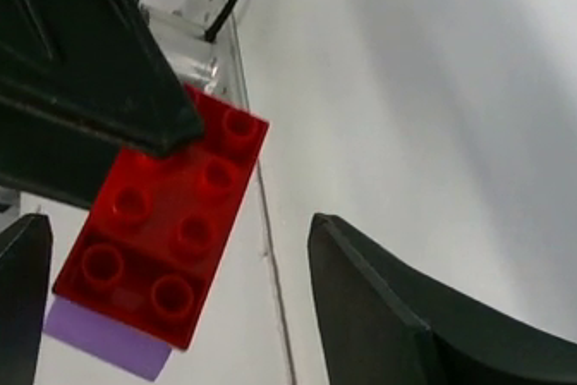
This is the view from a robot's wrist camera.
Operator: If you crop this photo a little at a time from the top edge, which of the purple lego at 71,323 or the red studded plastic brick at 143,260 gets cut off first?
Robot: The red studded plastic brick.
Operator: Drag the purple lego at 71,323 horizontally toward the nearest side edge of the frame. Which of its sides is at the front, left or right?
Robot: Left.
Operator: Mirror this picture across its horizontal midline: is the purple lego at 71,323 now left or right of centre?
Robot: Left.
